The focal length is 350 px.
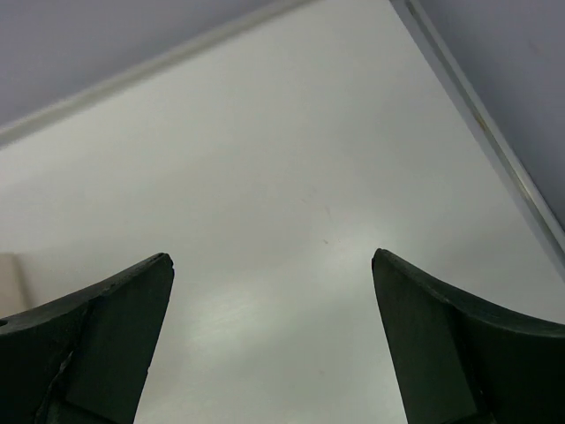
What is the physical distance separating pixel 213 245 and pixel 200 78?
23.2 cm

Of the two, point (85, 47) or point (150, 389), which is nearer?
point (150, 389)

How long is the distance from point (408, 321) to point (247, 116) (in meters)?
0.394

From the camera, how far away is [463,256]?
15.30 inches

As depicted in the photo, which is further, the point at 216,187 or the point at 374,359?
the point at 216,187

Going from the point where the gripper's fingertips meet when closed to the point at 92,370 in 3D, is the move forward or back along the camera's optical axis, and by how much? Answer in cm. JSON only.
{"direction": "back", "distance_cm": 6.2}

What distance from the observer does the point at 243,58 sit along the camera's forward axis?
475 mm

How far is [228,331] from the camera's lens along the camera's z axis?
40.5cm

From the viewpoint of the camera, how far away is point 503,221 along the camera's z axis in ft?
1.285

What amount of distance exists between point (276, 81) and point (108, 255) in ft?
1.033

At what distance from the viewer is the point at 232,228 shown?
1.408ft

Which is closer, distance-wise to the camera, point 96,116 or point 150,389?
point 150,389

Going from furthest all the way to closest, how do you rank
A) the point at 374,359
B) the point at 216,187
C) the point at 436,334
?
the point at 216,187, the point at 374,359, the point at 436,334

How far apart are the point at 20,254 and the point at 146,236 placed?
0.595 ft

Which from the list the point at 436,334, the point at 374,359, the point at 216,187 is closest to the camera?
the point at 436,334

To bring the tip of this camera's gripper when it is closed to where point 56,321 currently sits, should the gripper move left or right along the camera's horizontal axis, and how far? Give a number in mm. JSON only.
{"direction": "left", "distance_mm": 45}

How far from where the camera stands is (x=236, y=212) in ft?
1.419

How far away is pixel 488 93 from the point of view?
0.435 metres

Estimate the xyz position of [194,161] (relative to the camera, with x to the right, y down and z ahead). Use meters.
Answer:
(-0.116, -0.069, 0.454)

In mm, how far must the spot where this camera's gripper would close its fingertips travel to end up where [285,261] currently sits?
266

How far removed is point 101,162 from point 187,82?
0.526 feet

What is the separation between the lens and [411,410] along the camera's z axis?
10.7cm

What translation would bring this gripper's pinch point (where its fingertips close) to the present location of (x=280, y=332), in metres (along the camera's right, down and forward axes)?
(0.001, 0.115, 0.248)

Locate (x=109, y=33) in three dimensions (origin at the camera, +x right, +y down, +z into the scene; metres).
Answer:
(-0.237, -0.246, 0.468)

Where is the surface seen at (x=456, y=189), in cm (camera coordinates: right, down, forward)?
(20.1, -2.9, 40.4)

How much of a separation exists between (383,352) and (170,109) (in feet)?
1.328

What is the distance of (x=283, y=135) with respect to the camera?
445 millimetres
